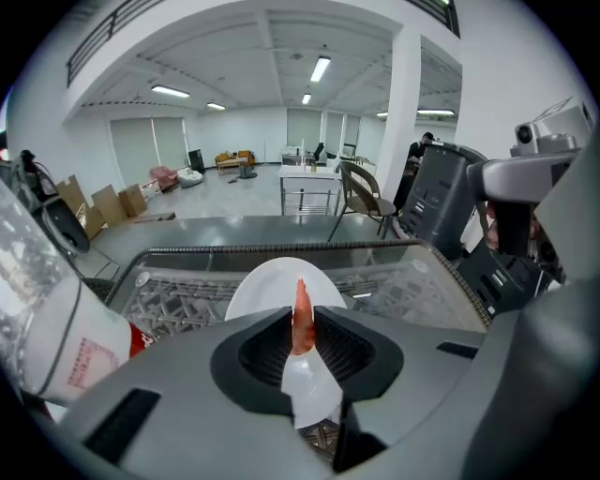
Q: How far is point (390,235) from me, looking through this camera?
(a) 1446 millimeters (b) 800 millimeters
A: a
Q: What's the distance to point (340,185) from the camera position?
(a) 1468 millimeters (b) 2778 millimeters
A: a
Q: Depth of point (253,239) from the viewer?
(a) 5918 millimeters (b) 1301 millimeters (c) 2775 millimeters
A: b
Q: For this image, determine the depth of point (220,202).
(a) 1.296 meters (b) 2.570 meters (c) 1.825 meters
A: b
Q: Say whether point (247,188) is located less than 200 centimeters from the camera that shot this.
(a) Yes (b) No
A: b
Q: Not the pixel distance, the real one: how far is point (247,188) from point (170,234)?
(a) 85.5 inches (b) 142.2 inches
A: a
